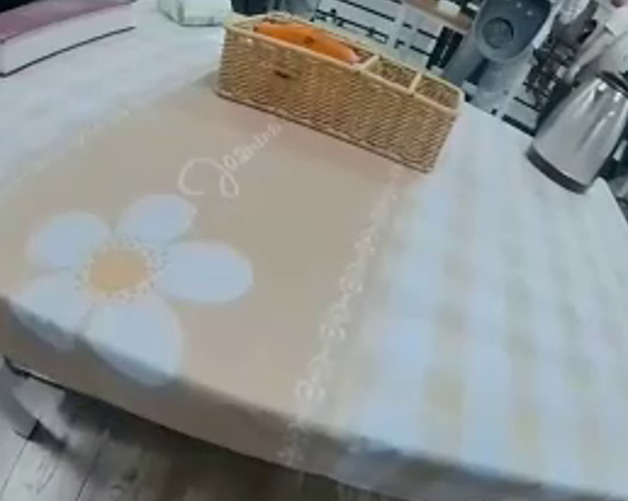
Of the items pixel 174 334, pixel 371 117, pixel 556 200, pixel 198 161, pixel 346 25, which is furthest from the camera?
pixel 346 25

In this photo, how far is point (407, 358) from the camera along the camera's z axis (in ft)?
0.836

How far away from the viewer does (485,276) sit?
1.126 feet

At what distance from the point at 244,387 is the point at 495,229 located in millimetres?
340

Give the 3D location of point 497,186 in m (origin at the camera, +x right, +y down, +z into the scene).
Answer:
(0.264, -0.107, 0.507)

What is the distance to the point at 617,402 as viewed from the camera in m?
0.244

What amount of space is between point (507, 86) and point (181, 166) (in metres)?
2.382

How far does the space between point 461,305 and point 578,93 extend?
1.777 feet

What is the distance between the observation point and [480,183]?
1.618 ft

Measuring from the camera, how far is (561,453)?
204 millimetres

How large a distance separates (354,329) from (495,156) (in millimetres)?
480

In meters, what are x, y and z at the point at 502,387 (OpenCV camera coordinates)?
(0.141, 0.106, 0.244)

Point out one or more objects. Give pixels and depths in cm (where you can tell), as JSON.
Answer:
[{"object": "wicker basket", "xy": [334, 100], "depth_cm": 45.9}, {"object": "maroon book", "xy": [40, 32]}, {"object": "table", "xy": [485, 348], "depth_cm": 27.1}, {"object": "steel kettle", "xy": [585, 130], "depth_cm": 53.7}]

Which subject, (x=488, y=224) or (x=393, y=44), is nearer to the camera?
(x=488, y=224)

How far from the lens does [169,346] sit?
0.779 ft

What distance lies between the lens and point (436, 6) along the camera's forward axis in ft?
7.968

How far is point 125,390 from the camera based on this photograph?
0.824 feet

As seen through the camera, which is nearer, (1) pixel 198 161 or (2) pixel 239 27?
(1) pixel 198 161
